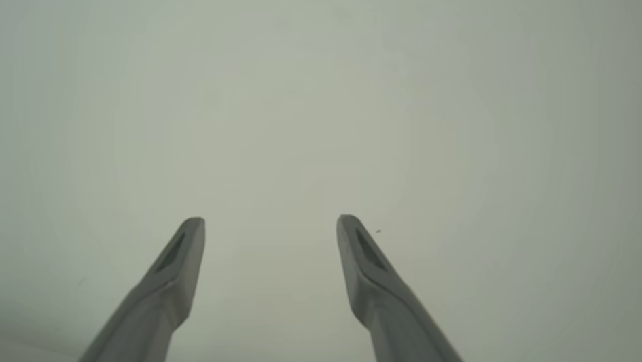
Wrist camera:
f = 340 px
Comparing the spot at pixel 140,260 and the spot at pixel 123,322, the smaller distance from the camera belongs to the spot at pixel 123,322.
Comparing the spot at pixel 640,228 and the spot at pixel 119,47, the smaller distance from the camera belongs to the spot at pixel 119,47.
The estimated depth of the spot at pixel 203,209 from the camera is 449 mm.
